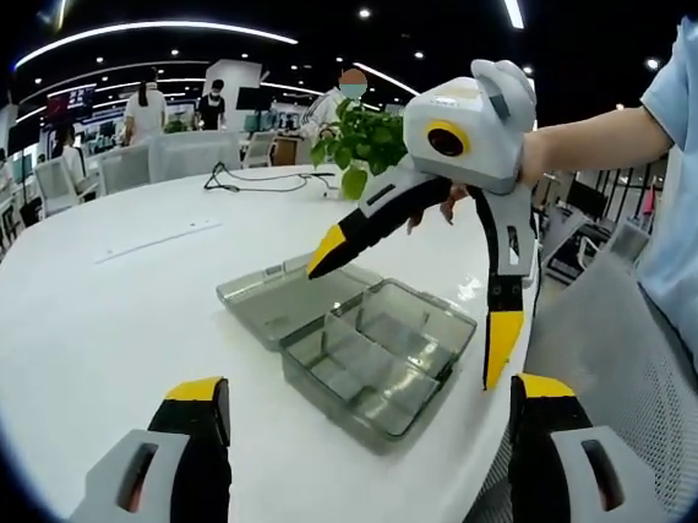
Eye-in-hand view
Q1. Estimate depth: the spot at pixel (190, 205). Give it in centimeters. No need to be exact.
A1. ~58cm.

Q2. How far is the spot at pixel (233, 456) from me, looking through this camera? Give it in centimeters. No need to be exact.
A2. ~13cm.

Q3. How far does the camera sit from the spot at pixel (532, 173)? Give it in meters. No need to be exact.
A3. ~0.16m.

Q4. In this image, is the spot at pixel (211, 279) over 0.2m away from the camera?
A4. Yep.

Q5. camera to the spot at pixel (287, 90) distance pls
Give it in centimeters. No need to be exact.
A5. ~462cm.

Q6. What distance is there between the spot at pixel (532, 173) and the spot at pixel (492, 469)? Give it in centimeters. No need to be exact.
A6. ~25cm.

